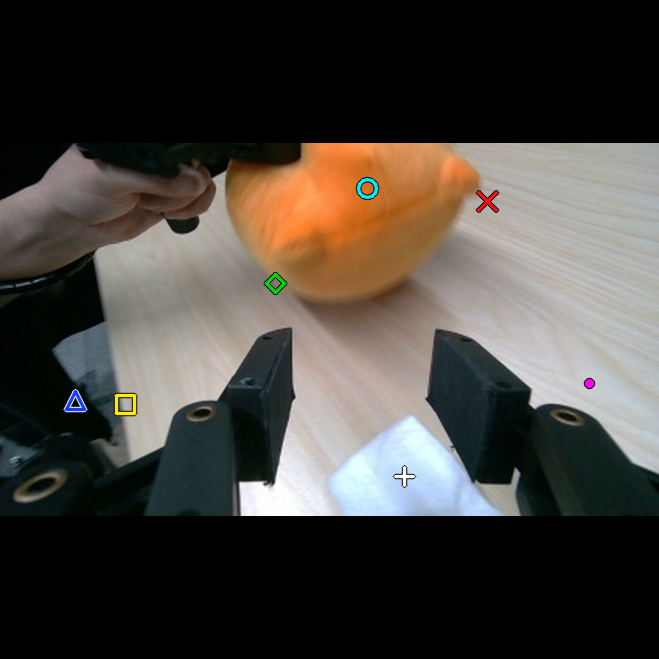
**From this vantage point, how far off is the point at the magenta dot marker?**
~6.6 in.

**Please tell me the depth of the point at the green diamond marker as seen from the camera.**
~11.7 in.

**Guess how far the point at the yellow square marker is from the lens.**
~9.8 in.

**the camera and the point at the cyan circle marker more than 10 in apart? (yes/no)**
No.

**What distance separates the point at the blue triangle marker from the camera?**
~17.4 in.

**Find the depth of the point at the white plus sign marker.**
~6.2 in.

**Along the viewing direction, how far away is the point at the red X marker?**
~11.4 in.

